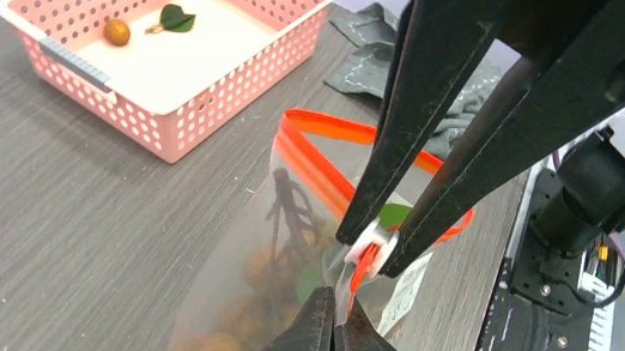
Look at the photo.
[INFO] the white slider at column 368, row 240 left-right offset: 1.1 centimeters right
[INFO] depth of the white slider at column 368, row 240: 12.7 centimeters
